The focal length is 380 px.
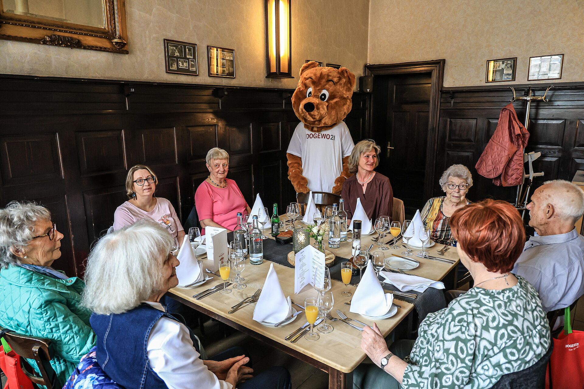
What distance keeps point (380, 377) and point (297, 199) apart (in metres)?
2.30

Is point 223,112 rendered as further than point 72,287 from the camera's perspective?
Yes

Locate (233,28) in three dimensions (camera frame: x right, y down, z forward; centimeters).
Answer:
(-62, -175, 398)

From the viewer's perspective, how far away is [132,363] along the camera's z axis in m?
1.16

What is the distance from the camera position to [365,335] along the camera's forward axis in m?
1.46

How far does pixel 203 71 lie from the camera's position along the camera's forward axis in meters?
3.74

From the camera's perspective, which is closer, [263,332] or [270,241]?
[263,332]

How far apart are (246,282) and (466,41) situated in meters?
4.71

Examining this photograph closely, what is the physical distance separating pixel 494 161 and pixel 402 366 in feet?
12.9

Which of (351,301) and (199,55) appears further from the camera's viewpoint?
(199,55)

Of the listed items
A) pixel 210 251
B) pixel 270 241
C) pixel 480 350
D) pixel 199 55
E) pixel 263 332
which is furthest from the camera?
pixel 199 55

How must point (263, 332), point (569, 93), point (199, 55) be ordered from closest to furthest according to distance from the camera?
point (263, 332), point (199, 55), point (569, 93)

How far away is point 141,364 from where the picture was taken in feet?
3.78

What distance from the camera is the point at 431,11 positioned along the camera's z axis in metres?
5.25

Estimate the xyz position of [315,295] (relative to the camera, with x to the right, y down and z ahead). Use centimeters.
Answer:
(12, 49, 184)

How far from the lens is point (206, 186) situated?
10.6 ft

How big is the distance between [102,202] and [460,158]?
4.58 m

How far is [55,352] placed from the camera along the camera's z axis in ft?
5.04

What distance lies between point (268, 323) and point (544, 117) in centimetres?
464

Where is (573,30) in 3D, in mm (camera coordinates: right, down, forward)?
(3238, -1889, 4352)

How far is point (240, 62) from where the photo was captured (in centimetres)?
411

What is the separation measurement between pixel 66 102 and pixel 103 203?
2.66 feet

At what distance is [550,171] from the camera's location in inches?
185
